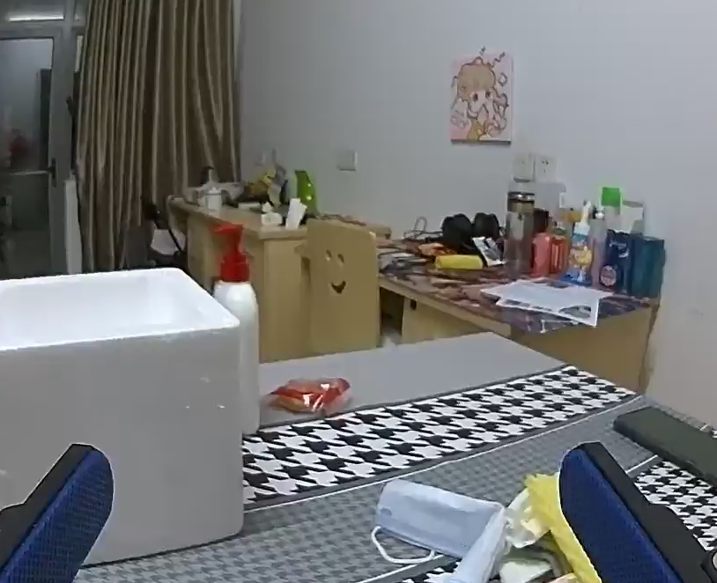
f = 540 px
Prompt: Given the spot at pixel (167, 157) and the spot at pixel (348, 327), return the one farther from the camera.
Response: It's the spot at pixel (167, 157).

Prompt: Depth-wise, how much farther is the spot at pixel (222, 37) than the spot at pixel (338, 455)?
Response: The spot at pixel (222, 37) is farther by 3.16m.

Prompt: How much distance separates the camera from the spot at pixel (394, 307)?
Response: 1.35m, roughly.

Prompt: I'm trying to figure out if the spot at pixel (474, 325) or the spot at pixel (38, 557) is closer to the camera. Which?
Response: Closer: the spot at pixel (38, 557)

